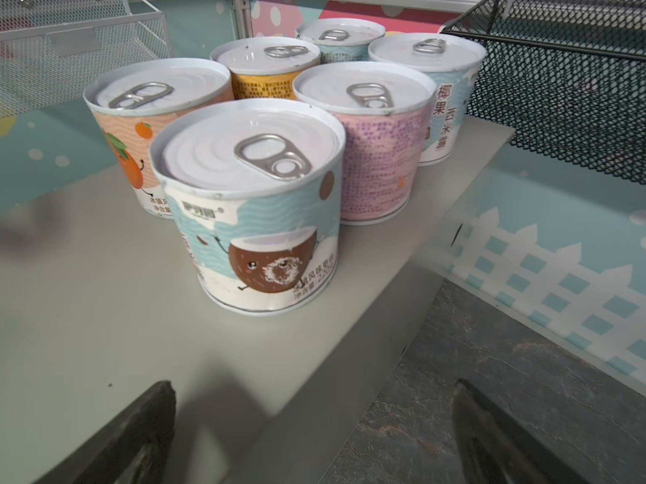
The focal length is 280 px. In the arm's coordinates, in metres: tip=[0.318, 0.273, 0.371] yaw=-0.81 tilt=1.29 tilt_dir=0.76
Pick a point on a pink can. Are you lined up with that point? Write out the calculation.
Pink can: pixel (378, 96)
Where the gripper would land if it went straight down: (309, 412)
Gap right in the picture ≈ 0.034 m
Gap up in the picture ≈ 0.113 m
Picture right, in the arm's axes = (cos(yaw), sin(yaw)) = (cos(-0.81), sin(-0.81)) = (0.689, -0.724)
Picture up, in the arm's axes = (-sin(yaw), cos(yaw)) = (0.724, 0.689)
Move = gap right · picture right + gap up · picture up = 0.034 · (0.689, -0.724) + 0.113 · (0.724, 0.689) = (0.105, 0.053) m
Goal = tip + move = (0.318, 0.273) + (0.105, 0.053) = (0.423, 0.326) m
Length of the move = √(0.105² + 0.053²) = 0.118 m
Lined up (within 0.02 m)? 0.118 ≥ 0.02, so no
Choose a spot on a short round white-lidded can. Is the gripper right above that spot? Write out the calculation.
Short round white-lidded can: pixel (445, 56)
Where the gripper would land if it went straight down: (309, 412)
Gap right in the picture ≈ 0.089 m
Gap up in the picture ≈ 0.176 m
Picture right, in the arm's axes = (cos(yaw), sin(yaw)) = (cos(-0.81), sin(-0.81)) = (0.689, -0.724)
Picture up, in the arm's axes = (-sin(yaw), cos(yaw)) = (0.724, 0.689)
Move = gap right · picture right + gap up · picture up = 0.089 · (0.689, -0.724) + 0.176 · (0.724, 0.689) = (0.189, 0.057) m
Goal = tip + move = (0.318, 0.273) + (0.189, 0.057) = (0.507, 0.330) m
Length of the move = √(0.189² + 0.057²) = 0.197 m
Lined up (within 0.02 m)? 0.197 ≥ 0.02, so no
